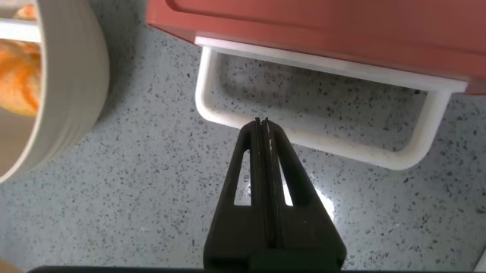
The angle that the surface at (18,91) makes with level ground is 11°.
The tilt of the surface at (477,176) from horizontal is 0°.
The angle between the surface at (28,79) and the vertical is 69°.
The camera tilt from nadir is 18°.
